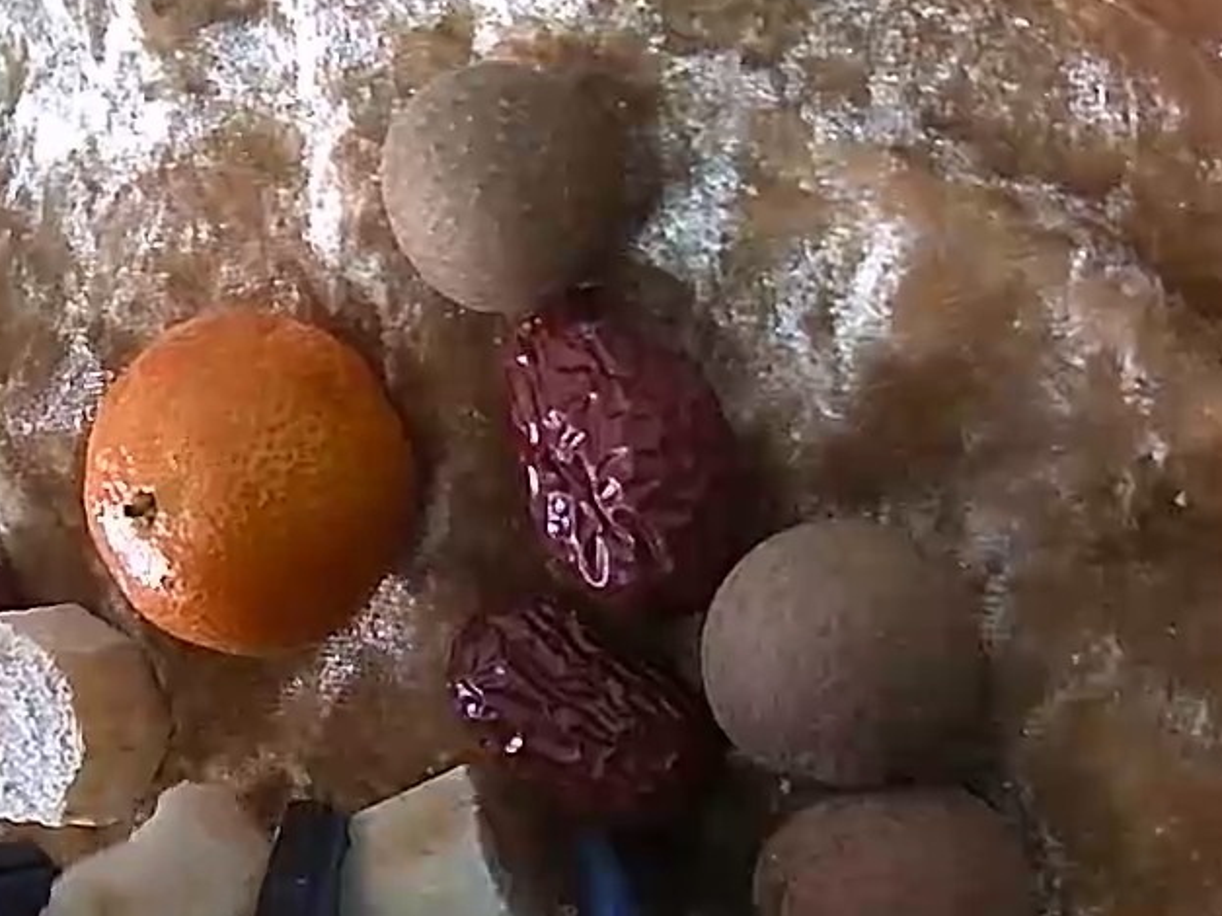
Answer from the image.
### If you walked around to the far side and faced the camera, would the pale brown ball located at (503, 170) be on your left or right relative to the round brown fruit located at (839, 646)?
right

### Spin the picture a full turn in its own plane. Which side of the small orange fruit located at (244, 451) is the round brown fruit located at (839, 646) on then, right or left?
right

### If the pale brown ball and the small orange fruit located at (244, 451) are sorted by x with reverse=False, which ends up last, the pale brown ball or the small orange fruit located at (244, 451)?
the pale brown ball

